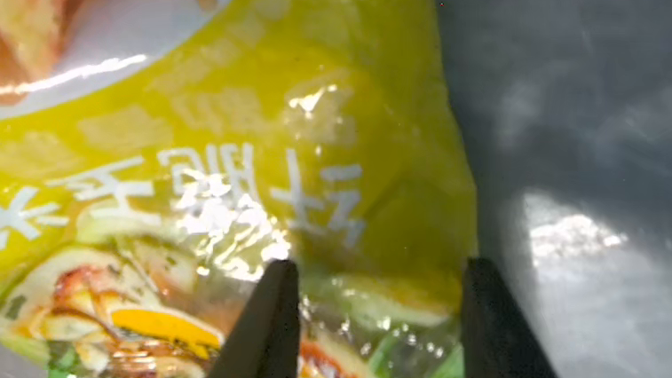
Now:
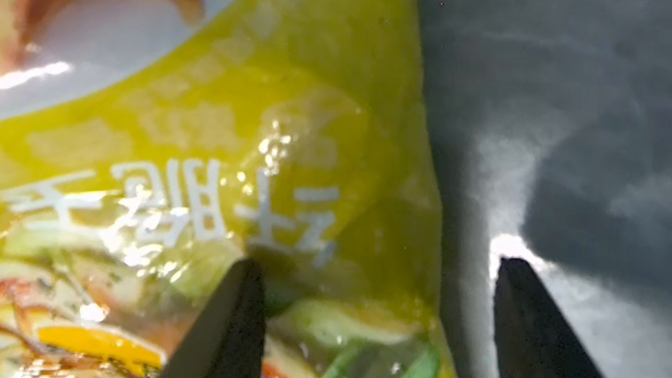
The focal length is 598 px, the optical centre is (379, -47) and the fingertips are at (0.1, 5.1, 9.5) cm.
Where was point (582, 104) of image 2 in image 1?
[536, 36]
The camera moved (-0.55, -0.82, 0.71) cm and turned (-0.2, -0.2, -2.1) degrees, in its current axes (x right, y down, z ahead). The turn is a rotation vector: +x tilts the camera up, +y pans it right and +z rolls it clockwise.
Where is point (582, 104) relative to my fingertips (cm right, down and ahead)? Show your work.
Same point in image 1: (536, 36)
Lens distortion: small
Corrected for the turn = (536, 36) rotated by (0.2, 0.2, 2.1) degrees = (535, 40)
Shift in y = 40 - 104 = -64 px
Pixels from centre = 40 - (-47) = 87 px
Depth = (focal length * move down - pixels from centre * move ahead) / shift = (598 * (-0.82) - 87 * 0.71) / (-64) = (-490.36 - 61.77) / (-64) = -552.13 / (-64) = 8.6 cm
Right of the camera: about 2.9 cm
Down from the camera: about 2.0 cm
From the fingertips = (right, down, depth) - fingertips = (2.9, 2.0, 8.6) - (0.1, 5.1, 9.5) = (2.8, -3.1, -0.9) cm
Between the fingers? no
